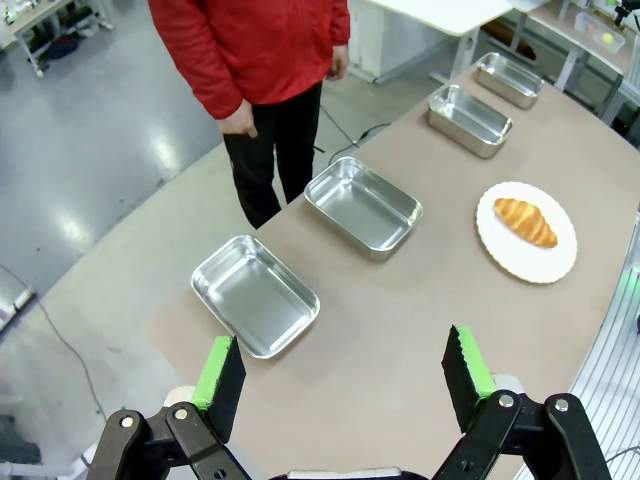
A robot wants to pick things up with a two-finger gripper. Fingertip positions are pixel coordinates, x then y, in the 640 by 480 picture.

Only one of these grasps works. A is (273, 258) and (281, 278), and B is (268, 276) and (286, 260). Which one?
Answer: B

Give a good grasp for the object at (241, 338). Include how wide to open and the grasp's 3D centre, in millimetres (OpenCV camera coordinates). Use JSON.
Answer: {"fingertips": [[216, 329], [233, 315]], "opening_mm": 32, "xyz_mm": [-143, 115, 525]}

